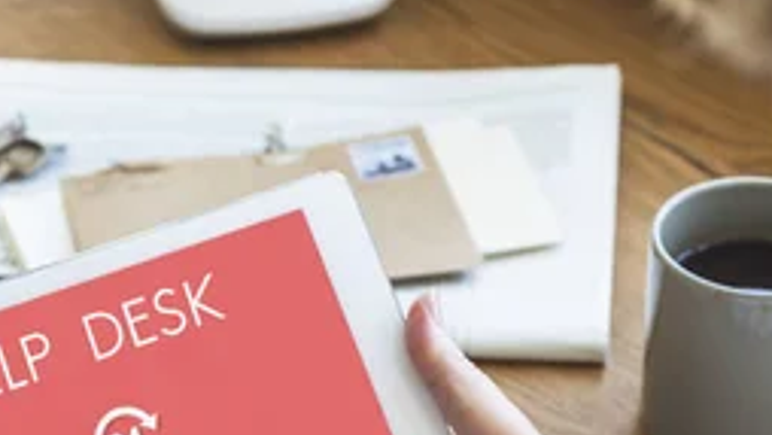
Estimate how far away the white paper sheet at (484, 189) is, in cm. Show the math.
Endpoints: (464, 118), (526, 253)
True size: about 8.7 cm
Size in the image = sqrt((526 - 464)^2 + (253 - 118)^2) = 149 px
Focal length: about 2000 px
Depth = focal length * true size / size in the image = 2000 * 8.7 / 149 = 116.8 cm
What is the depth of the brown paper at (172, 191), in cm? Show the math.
Endpoints: (73, 247), (456, 199)
True size: about 22.4 cm
Size in the image = sqrt((456 - 73)^2 + (247 - 199)^2) = 386 px
Depth = focal length * true size / size in the image = 2000 * 22.4 / 386 = 116.1 cm
